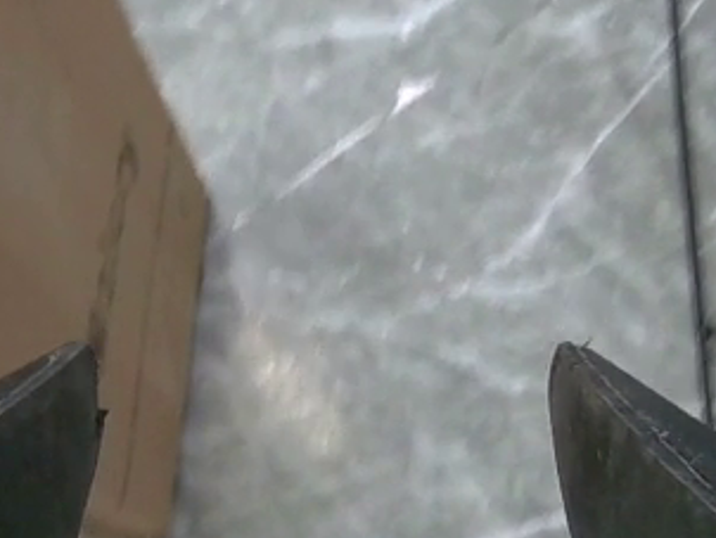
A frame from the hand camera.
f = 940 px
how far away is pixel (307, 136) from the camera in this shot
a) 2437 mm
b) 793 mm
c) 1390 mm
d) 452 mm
d
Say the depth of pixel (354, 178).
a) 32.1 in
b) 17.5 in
b
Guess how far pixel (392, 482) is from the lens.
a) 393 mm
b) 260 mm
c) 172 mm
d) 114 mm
a
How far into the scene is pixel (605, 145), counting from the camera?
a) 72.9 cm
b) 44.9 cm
b
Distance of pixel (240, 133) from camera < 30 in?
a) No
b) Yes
b
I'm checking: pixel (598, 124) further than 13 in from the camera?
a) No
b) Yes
b
